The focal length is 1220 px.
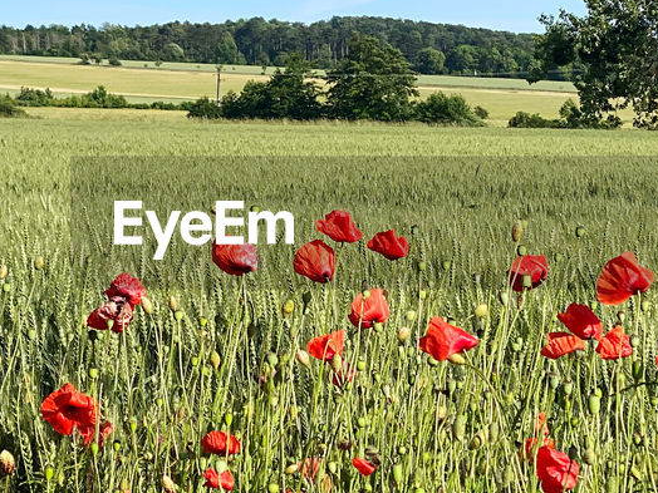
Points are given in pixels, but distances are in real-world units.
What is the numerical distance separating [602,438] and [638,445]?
0.46 ft

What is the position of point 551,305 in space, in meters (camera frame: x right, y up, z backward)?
(0.72, -0.19, -3.98)

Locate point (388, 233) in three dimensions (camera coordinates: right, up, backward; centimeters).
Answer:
(12, 3, -246)

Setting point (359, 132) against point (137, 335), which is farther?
point (359, 132)

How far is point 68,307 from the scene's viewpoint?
4469 mm

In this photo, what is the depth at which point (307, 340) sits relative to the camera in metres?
3.39

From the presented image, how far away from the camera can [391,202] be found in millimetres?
8979

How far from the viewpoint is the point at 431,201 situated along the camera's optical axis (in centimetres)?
899

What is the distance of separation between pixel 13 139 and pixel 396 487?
1839 centimetres

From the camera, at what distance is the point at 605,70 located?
33.3 m

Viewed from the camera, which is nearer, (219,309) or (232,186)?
(219,309)

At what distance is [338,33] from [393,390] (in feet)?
225

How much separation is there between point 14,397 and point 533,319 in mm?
1566

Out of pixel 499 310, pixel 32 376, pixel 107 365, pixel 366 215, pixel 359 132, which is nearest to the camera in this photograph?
pixel 32 376

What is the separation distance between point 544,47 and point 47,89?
31927 millimetres

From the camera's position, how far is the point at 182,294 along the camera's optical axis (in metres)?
4.43

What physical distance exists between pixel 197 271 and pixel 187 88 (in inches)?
2383

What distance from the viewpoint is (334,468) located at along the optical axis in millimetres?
2130

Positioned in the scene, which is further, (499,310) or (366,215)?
(366,215)

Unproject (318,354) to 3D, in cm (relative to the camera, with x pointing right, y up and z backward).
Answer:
(-2, -19, -210)

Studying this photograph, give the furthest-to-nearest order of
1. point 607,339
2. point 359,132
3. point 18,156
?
point 359,132, point 18,156, point 607,339

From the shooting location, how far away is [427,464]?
218cm

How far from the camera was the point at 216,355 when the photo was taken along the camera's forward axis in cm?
231
